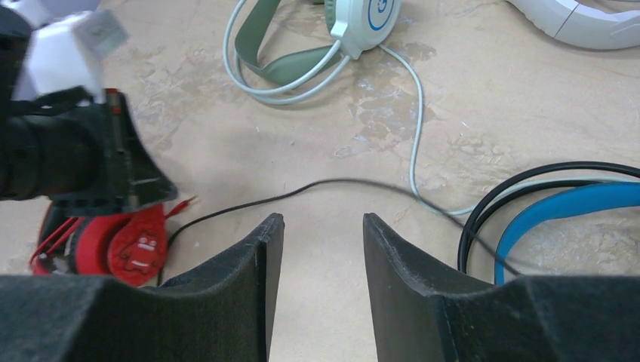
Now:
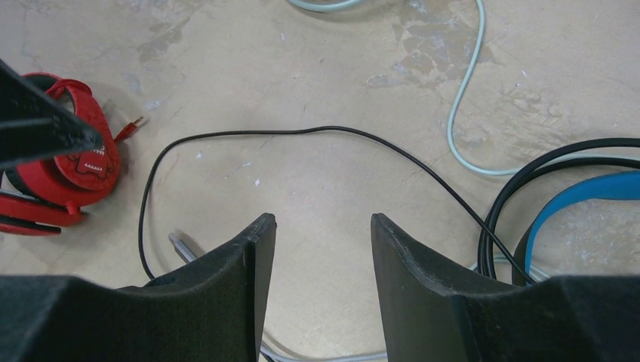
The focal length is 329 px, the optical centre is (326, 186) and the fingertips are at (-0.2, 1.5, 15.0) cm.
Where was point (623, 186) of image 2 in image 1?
[569, 203]
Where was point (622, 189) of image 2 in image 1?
[569, 206]
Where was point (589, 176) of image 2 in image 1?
[539, 199]
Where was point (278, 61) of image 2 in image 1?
[257, 150]
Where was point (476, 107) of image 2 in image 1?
[431, 159]
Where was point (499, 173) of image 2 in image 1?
[462, 212]
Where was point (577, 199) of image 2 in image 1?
[535, 222]
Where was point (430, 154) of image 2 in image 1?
[400, 207]
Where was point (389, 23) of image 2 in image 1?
[344, 103]
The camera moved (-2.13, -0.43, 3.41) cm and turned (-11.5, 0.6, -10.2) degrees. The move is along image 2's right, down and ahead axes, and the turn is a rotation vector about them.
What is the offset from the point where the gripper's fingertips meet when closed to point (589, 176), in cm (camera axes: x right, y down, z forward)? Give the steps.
Same point in image 1: (539, 199)
Lens distortion: small
Without the rotation = (539, 199) rotated by (11.5, -0.6, 10.2) degrees = (535, 170)
Shift in x = 535 - 589 = -54 px
Pixels from centre = 535 - 326 = 209 px
Depth = (focal length * move right - pixels from centre * move ahead) / shift = (329 * (-2.13) - 209 * 3.41) / (-54) = (-700.77 - 712.69) / (-54) = -1413.46 / (-54) = 26.2 cm
Right of the camera: about 21.4 cm
Down from the camera: about -0.8 cm
From the fingertips = (right, down, depth) - fingertips = (21.4, -0.8, 26.2) - (-0.2, 1.5, 15.0) = (21.6, -2.3, 11.2) cm
Between the fingers? no
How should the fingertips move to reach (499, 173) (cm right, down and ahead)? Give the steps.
Same point in image 1: (462, 212)
Lens distortion: small
Without the rotation = (462, 212) rotated by (11.5, -0.6, 10.2) degrees = (457, 169)
Shift in x = 457 - 499 = -42 px
Pixels from centre = 457 - 326 = 131 px
Depth = (focal length * move right - pixels from centre * move ahead) / shift = (329 * (-2.13) - 131 * 3.41) / (-42) = (-700.77 - 446.71) / (-42) = -1147.48 / (-42) = 27.3 cm
Right of the camera = (x - centre x) * depth / focal length = (499 - 326) * 27.3 / 329 = 14.4 cm
Down from the camera = (y - centre y) * depth / focal length = (173 - 186) * 27.3 / 329 = -1.1 cm
From the fingertips = (right, down, depth) - fingertips = (14.4, -1.1, 27.3) - (-0.2, 1.5, 15.0) = (14.6, -2.6, 12.3) cm
Between the fingers? no
